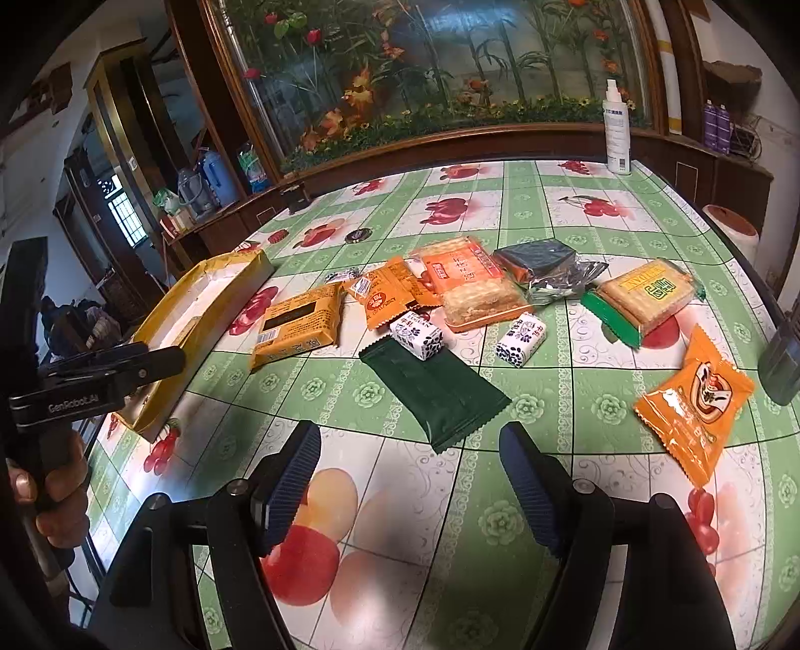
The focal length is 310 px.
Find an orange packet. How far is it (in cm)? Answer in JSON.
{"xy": [384, 299], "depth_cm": 24.2}
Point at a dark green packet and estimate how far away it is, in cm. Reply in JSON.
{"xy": [448, 398], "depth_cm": 17.6}
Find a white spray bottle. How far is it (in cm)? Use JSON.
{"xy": [618, 163], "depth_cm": 36.0}
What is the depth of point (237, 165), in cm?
125.1
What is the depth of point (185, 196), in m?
1.263
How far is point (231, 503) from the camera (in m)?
0.064
